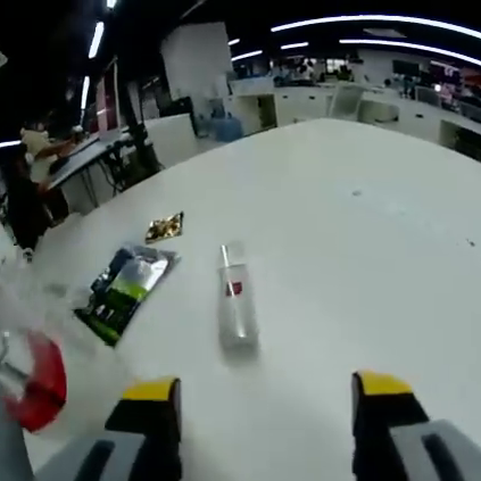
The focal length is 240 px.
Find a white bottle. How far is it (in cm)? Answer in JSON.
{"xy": [237, 312], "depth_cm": 18.6}
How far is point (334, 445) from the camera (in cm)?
12.9
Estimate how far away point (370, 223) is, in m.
0.292
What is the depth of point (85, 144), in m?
0.912
